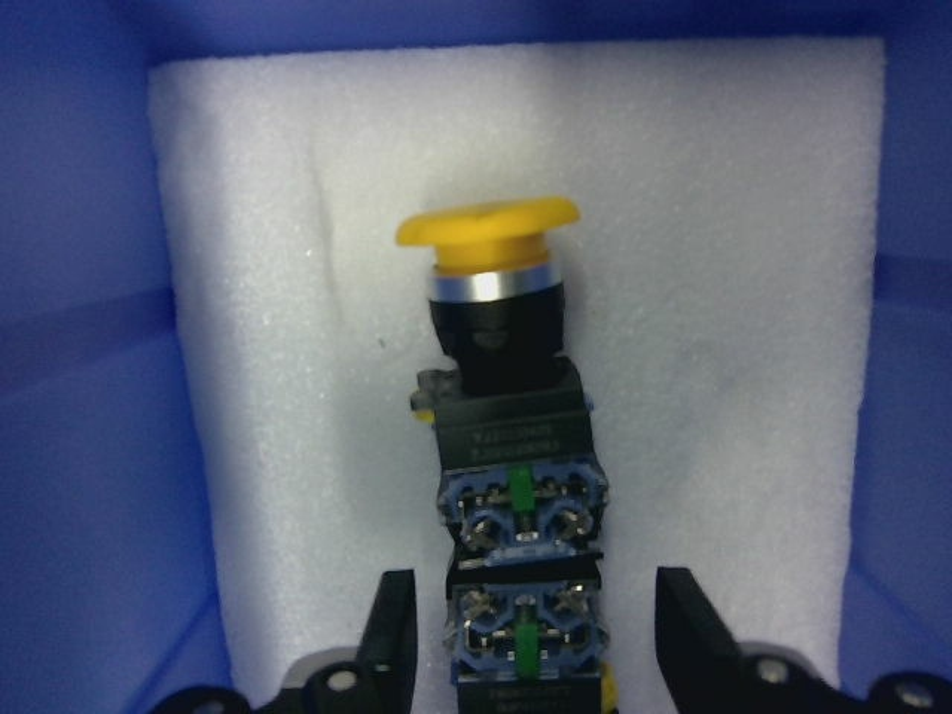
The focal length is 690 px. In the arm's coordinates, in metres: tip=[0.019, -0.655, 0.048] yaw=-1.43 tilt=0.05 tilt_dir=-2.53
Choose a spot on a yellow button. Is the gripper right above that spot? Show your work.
Yellow button: pixel (484, 237)
Going straight down, the gripper lands at: (533, 606)
Error right in the picture: about -0.010 m
Error up in the picture: about 0.084 m
Picture right, in the arm's axes = (cos(yaw), sin(yaw)) = (cos(-1.43), sin(-1.43)) = (0.140, -0.990)
Picture up, in the arm's axes = (-sin(yaw), cos(yaw)) = (0.990, 0.140)
Move = error right * picture right + error up * picture up = -0.010 * (0.140, -0.990) + 0.084 * (0.990, 0.140) = (0.082, 0.022) m
Goal = tip + move = (0.019, -0.655) + (0.082, 0.022) = (0.101, -0.633) m
Length of the move = sqrt(0.082^2 + 0.022^2) = 0.085 m
Lined up (within 0.02 m)? 0.085 >= 0.02, so no
